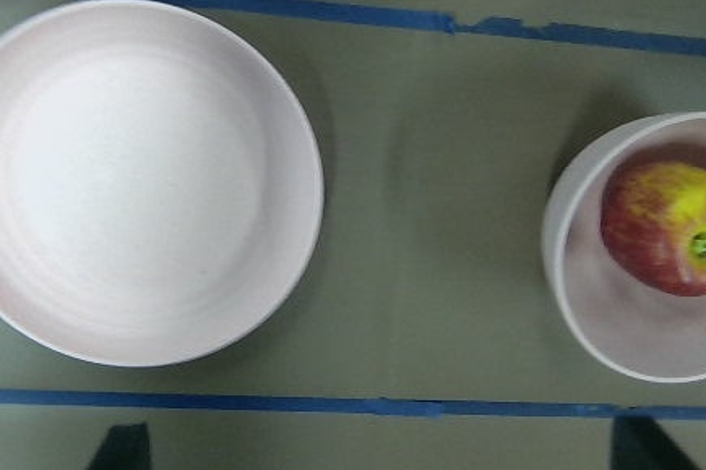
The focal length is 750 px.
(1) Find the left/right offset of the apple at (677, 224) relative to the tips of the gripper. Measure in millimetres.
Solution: The sideways correction needed to align the end effector with the apple at (677, 224) is 176 millimetres right.
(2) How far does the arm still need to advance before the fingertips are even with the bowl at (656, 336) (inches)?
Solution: For the fingertips to be even with the bowl at (656, 336), the arm must advance 10.9 inches.
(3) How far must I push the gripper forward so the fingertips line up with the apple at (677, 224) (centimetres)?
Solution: Moving straight along its axis, the tool tip reaches the level of the apple at (677, 224) after 23.3 centimetres.
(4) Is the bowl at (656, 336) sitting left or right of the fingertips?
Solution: Measured against the claw, the bowl at (656, 336) lies right.
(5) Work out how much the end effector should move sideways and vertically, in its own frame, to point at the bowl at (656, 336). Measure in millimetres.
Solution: To center the bowl at (656, 336) on the tool axis, the gripper moves 188 millimetres right and 71 millimetres down.
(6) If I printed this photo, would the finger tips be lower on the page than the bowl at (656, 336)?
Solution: Yes.
